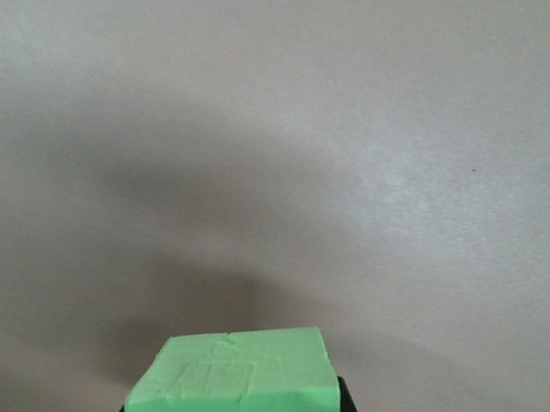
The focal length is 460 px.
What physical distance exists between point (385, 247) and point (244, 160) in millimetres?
81

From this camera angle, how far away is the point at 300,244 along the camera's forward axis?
22.9 cm

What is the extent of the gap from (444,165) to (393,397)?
0.391 ft

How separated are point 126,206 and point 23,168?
5.6cm

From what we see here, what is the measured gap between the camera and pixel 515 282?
0.224m

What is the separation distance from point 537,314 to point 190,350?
174 mm

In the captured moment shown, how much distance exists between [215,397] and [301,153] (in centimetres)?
13.6

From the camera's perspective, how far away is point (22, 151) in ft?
0.766

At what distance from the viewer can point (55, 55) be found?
230mm

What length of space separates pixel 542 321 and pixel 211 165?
181 millimetres

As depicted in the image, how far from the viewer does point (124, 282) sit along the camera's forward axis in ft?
0.771

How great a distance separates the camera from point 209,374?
0.128m

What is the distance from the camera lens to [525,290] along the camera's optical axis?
0.224 metres

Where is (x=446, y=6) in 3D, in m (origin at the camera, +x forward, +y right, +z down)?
(0.218, 0.079, -0.092)

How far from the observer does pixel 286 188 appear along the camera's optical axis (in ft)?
0.747

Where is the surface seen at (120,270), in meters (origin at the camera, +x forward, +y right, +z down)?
(0.235, -0.079, 0.033)

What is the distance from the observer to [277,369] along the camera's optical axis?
5.11 inches

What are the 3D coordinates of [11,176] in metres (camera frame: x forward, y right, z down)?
(0.235, -0.134, -0.015)
